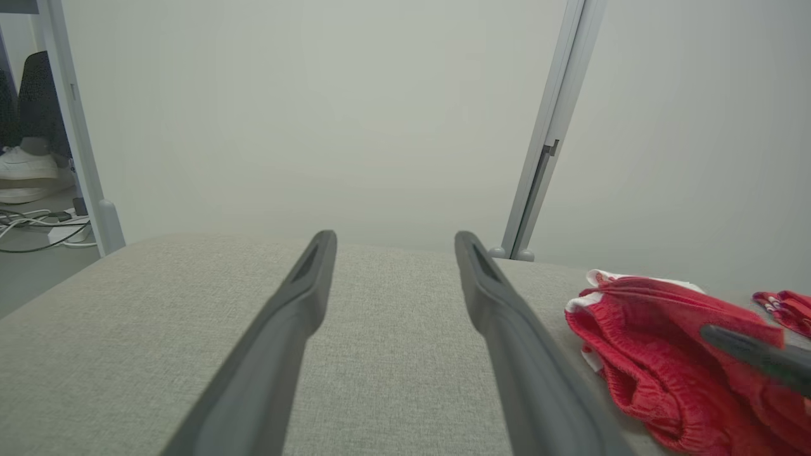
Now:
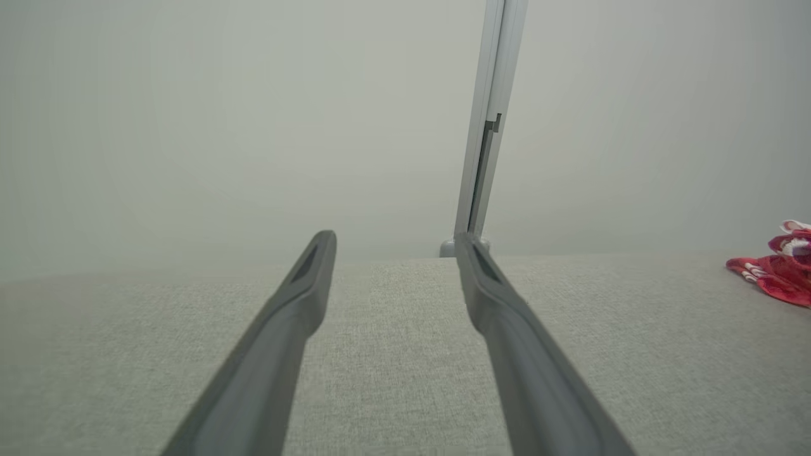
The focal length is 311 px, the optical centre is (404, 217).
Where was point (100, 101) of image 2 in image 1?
[233, 102]
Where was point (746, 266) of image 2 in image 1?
[769, 299]
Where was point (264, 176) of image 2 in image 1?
[349, 174]
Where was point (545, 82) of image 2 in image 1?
[603, 115]
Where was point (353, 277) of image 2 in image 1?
[427, 260]
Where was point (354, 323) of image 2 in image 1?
[431, 290]
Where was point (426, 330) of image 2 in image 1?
hidden
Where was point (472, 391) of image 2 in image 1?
hidden
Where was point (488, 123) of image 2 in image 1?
[545, 147]
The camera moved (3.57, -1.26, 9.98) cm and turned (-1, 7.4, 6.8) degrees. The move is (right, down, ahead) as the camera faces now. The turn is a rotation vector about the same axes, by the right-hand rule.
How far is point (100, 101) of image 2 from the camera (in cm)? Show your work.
Same point in image 1: (233, 102)
Lens distortion: too large to triangulate
Depth by eye: about 49.2 cm
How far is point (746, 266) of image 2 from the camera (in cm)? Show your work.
Same point in image 1: (769, 299)
Lens distortion: too large to triangulate
Depth by eye: about 35.7 cm
